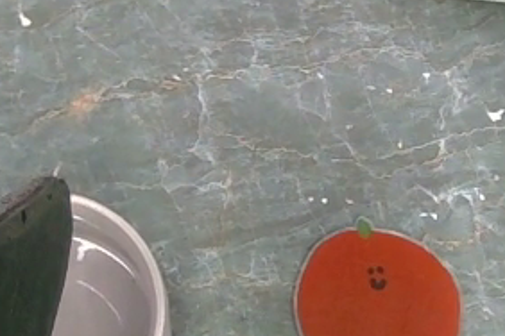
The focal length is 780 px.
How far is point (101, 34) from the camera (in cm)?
41.7
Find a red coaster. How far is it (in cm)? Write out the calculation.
Pixel: (375, 295)
Opposite edges: (296, 307), (461, 307)
Apparent size = 461 - 296 = 165 px
True size ~ 8.6 cm
Depth = focal length * true size / apparent size = 780 * 8.6 / 165 = 40.7 cm
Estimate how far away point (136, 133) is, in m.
0.400
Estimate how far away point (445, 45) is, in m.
0.462
